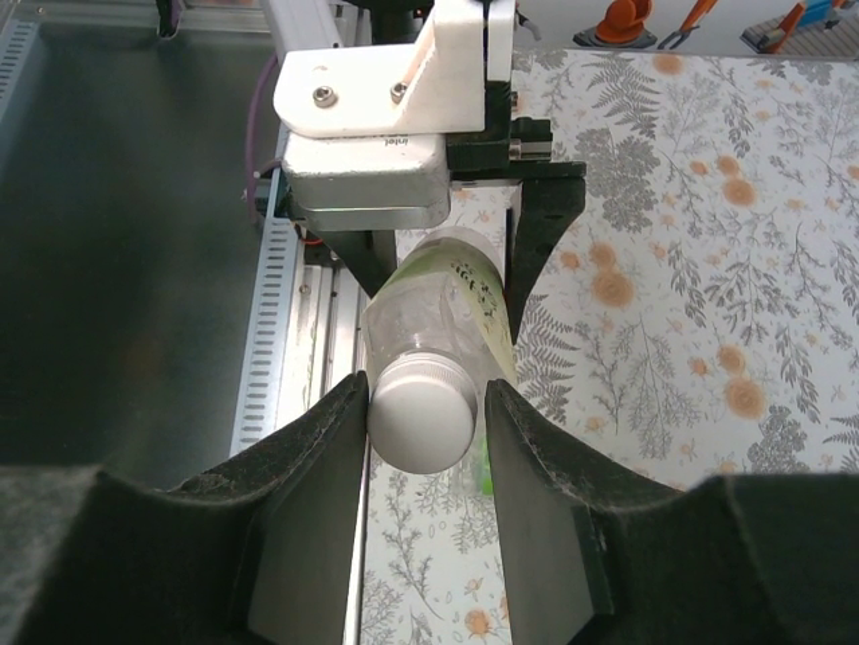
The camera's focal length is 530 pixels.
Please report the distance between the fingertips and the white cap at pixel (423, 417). 11 mm
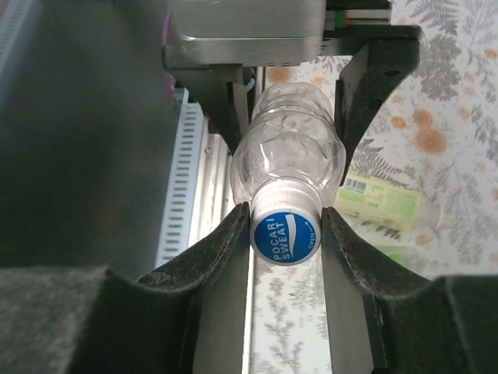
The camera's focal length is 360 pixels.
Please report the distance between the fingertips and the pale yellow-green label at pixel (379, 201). 305 mm
